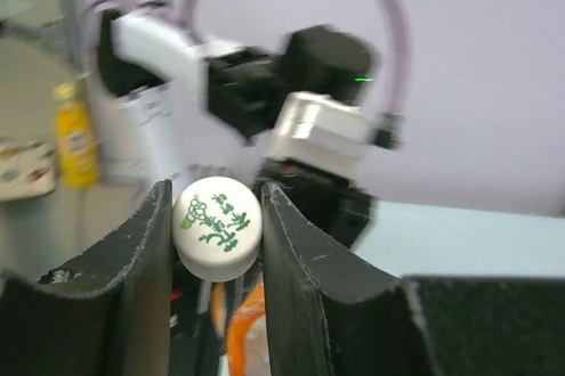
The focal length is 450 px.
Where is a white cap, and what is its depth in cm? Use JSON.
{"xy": [217, 227], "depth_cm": 12.9}
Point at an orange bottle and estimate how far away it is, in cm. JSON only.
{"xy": [247, 359], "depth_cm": 20.9}
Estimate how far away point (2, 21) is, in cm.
82.4
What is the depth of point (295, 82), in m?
0.344
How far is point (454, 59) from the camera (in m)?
0.800
